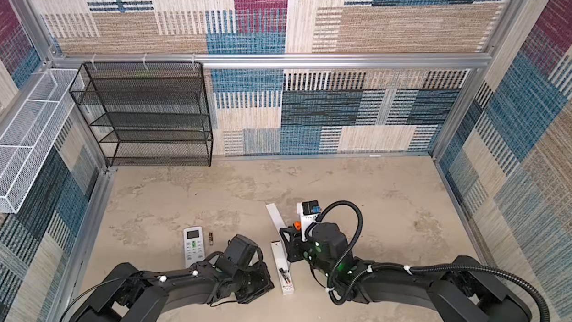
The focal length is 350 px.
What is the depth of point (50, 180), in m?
0.960
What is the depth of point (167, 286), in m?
0.524
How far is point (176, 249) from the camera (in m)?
1.003
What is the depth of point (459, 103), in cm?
109.9
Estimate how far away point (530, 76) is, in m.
0.850
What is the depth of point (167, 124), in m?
1.168
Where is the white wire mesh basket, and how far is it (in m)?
(0, 186), 0.709 m
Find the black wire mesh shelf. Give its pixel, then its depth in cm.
(140, 113), 112.9 cm
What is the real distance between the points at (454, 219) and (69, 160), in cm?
120.0
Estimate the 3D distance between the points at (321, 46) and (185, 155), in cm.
59.2
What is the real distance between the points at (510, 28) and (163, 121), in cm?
101.8
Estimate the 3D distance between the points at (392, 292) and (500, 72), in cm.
75.0
